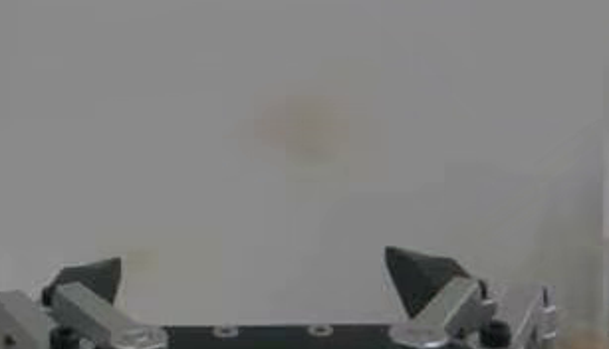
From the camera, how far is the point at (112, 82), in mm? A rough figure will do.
around 653 mm
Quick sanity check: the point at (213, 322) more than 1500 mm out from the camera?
nope
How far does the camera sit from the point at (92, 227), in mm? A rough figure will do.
around 666 mm
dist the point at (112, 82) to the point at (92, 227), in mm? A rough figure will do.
around 152 mm
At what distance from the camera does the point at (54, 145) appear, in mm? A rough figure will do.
around 647 mm
